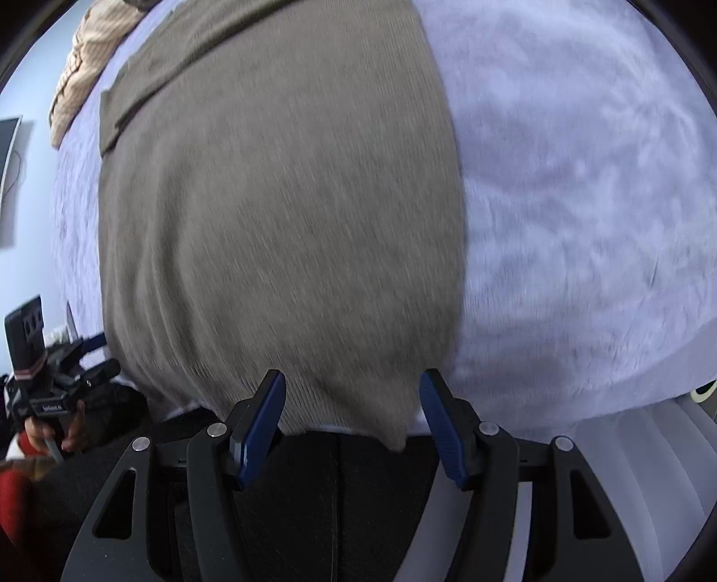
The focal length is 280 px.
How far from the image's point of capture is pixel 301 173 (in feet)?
0.392

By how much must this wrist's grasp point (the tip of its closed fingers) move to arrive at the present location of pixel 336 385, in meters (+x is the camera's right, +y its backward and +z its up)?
(-0.008, -0.007, -0.004)

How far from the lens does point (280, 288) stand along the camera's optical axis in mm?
129

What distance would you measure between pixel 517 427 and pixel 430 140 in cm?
14.6

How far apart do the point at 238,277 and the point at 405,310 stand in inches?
3.39

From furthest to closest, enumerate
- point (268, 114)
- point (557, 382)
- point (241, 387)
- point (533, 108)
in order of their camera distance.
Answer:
point (241, 387) → point (268, 114) → point (557, 382) → point (533, 108)

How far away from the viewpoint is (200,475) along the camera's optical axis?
0.177 feet

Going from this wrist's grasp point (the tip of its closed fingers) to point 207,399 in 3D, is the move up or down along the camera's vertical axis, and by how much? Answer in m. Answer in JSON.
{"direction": "down", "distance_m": 0.030}

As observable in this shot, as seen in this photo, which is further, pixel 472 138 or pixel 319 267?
pixel 319 267

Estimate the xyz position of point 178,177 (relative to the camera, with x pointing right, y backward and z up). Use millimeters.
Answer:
(-119, -148, 88)

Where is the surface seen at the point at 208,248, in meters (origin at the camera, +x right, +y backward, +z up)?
(-0.080, -0.137, 0.032)

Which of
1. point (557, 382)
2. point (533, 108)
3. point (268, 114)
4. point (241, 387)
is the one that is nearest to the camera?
point (533, 108)

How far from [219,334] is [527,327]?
0.158 m

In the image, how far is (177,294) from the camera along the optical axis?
151mm

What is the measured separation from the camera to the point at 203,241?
0.138 metres

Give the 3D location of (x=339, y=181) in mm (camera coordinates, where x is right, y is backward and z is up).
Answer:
(-5, -113, 55)

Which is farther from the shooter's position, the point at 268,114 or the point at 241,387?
the point at 241,387

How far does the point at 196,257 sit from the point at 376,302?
4.21 inches

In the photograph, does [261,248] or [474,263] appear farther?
[261,248]

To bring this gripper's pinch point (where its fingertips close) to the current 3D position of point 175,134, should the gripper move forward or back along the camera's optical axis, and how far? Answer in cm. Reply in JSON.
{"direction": "forward", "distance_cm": 2.3}

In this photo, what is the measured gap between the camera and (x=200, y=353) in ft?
0.507

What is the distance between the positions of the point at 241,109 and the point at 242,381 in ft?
0.558

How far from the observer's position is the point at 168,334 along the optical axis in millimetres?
157

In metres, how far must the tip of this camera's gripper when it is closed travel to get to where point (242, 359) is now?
0.065

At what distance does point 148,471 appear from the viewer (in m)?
0.051

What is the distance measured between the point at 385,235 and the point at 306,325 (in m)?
0.055

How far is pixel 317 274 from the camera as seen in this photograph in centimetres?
12.2
